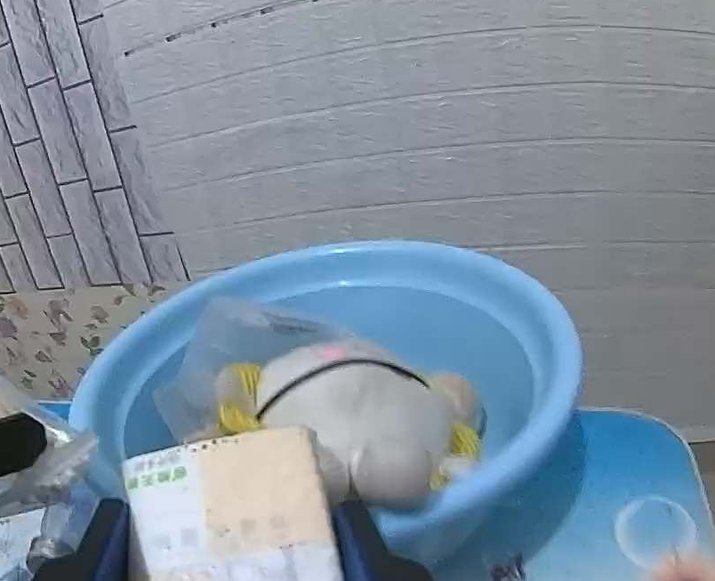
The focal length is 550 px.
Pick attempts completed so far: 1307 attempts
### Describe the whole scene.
A blue basin holding a pale stuffed toy and some clear plastic sits on a blue surface, with a gripper holding a pale block-like package in front of it. Behind are whitish wall panels, with a grey brick pattern and a floral pattern on the left.

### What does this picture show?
A gripper holds a small, pale box-shaped item in front of a blue basin with a stuffed toy in it.

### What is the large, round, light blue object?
A plastic basin

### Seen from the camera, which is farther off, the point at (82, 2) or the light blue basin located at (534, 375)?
point at (82, 2)

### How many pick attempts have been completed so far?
So far, 1307 pick attempts have been completed.

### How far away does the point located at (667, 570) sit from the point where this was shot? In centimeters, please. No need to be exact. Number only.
21

